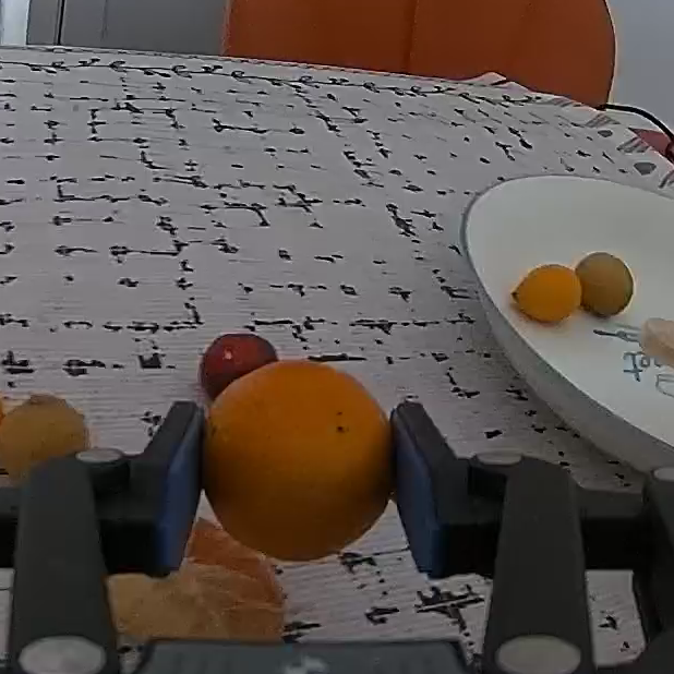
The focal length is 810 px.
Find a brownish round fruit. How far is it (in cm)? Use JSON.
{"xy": [39, 428], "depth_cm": 20.2}
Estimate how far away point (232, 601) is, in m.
0.176
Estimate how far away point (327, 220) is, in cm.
35.9
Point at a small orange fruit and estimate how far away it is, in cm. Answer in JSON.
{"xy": [295, 457], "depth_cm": 12.2}
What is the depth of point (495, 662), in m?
0.059
